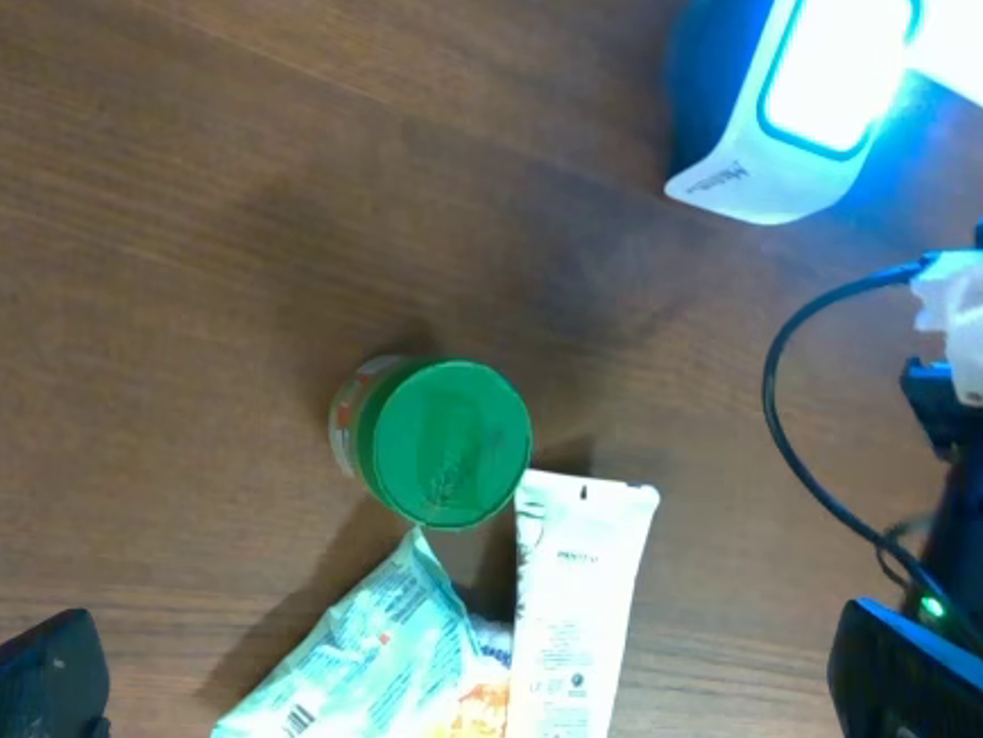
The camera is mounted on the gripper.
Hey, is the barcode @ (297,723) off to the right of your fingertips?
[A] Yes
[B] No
B

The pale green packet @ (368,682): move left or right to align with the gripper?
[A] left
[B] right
B

